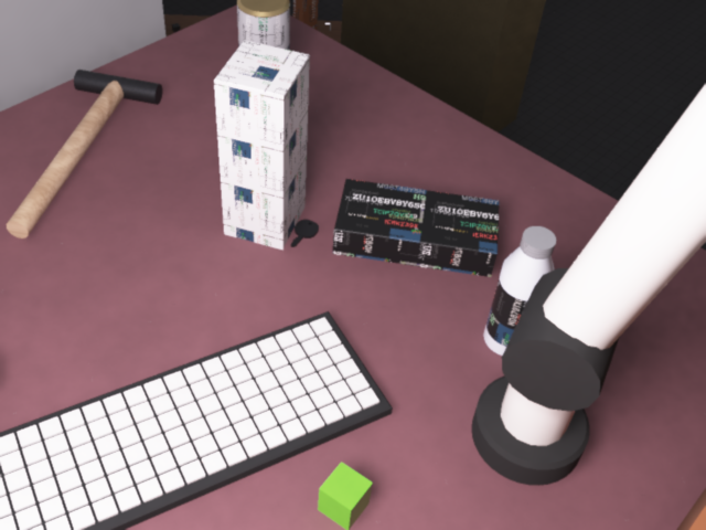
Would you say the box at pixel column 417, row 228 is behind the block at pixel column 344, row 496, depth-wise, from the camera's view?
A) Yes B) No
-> A)
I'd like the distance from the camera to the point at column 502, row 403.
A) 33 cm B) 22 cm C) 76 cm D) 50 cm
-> C)
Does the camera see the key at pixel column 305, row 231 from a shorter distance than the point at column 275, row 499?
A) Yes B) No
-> B)
